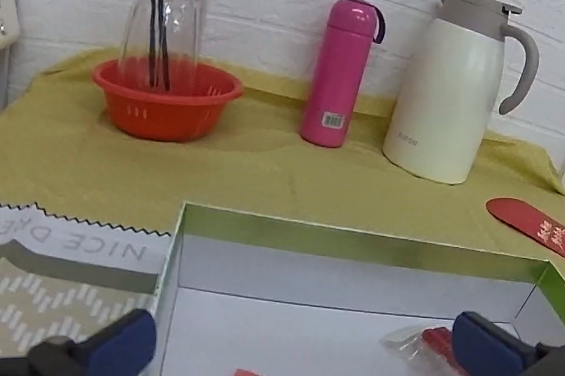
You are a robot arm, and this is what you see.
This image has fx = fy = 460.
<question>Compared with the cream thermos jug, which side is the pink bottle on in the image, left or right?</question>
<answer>Left.</answer>
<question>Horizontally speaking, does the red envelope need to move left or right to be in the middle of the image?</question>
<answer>Left.</answer>
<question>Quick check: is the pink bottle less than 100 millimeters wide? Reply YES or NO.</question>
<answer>YES.</answer>
